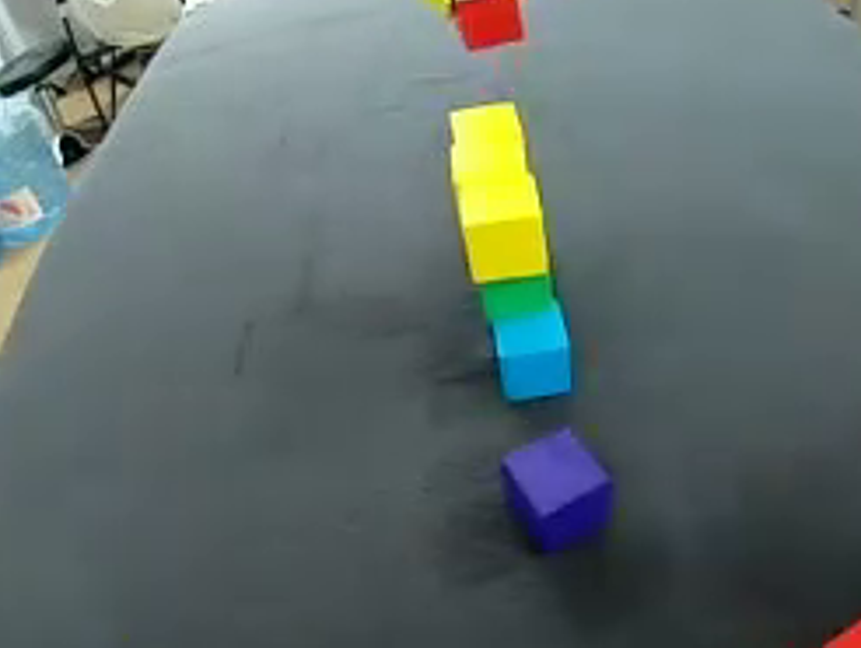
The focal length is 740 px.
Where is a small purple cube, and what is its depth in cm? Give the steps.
Pixel: (554, 481)
Edge pixels: (536, 444), (584, 541)
Apparent size = √((584 − 536)² + (541 − 444)²) = 108 px
Actual size ≈ 4.2 cm
Depth = focal length × actual size ÷ apparent size = 740 × 4.2 ÷ 108 = 28.8 cm
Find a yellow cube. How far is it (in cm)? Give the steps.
Pixel: (498, 204)
Edge pixels: (495, 173), (510, 277)
Apparent size = √((510 − 495)² + (277 − 173)²) = 105 px
Actual size ≈ 4.3 cm
Depth = focal length × actual size ÷ apparent size = 740 × 4.3 ÷ 105 = 30.3 cm
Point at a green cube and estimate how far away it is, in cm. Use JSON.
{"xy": [509, 299], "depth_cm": 31.0}
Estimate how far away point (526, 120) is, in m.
0.477
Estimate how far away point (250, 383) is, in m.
0.364
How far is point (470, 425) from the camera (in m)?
0.327
